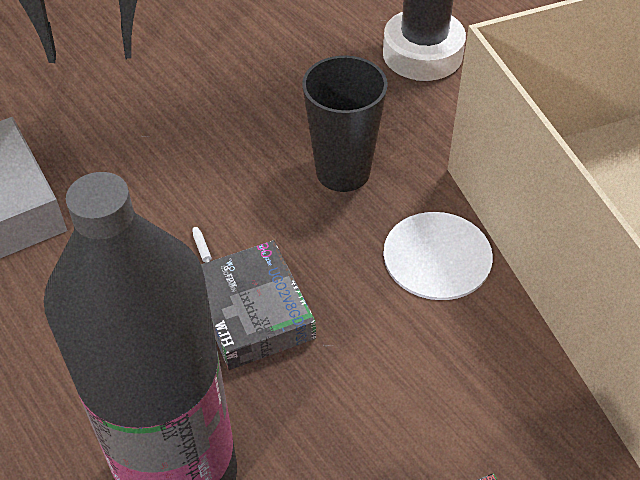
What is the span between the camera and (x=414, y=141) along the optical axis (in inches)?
35.57

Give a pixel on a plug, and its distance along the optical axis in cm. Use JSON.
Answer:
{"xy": [201, 245], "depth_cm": 81.3}

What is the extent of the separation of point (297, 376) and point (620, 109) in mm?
424

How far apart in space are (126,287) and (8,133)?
442 mm

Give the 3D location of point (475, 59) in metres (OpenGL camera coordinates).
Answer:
(0.127, 0.147, -0.753)

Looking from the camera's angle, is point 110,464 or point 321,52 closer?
point 110,464

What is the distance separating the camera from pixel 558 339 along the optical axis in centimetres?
75.7

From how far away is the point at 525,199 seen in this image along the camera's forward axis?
0.74 meters

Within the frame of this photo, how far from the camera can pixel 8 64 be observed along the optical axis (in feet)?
3.21

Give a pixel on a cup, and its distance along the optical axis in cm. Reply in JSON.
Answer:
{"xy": [344, 129], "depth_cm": 78.7}

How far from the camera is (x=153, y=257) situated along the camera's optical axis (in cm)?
47.3

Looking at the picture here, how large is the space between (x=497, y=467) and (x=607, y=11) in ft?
1.30

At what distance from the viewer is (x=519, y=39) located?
0.77m

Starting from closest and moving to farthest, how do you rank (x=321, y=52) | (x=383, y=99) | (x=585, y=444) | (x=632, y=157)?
(x=585, y=444) → (x=383, y=99) → (x=632, y=157) → (x=321, y=52)

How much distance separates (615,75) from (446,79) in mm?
176

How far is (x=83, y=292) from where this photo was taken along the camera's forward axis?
46.8cm

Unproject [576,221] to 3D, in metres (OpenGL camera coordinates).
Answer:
(0.187, 0.013, -0.672)

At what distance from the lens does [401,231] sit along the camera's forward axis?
827 mm
